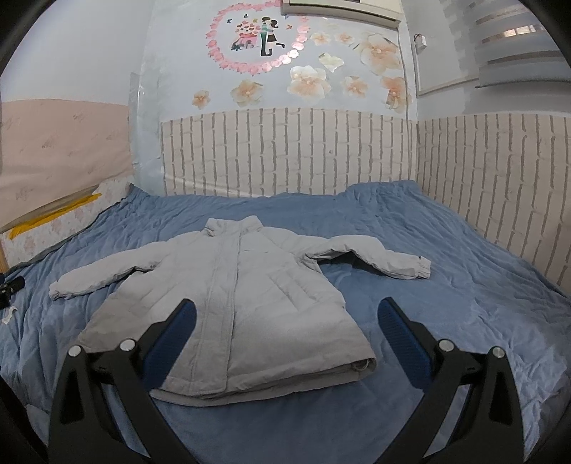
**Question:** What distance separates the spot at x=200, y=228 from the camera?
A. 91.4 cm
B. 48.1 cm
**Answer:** A

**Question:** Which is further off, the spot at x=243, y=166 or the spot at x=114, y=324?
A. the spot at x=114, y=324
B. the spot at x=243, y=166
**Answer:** B

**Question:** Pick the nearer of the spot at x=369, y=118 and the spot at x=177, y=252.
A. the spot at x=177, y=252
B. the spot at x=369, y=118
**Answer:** A

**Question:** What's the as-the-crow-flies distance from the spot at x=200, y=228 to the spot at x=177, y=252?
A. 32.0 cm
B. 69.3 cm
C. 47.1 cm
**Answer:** A

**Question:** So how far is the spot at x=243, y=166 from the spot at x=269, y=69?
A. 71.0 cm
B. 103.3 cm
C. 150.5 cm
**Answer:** A

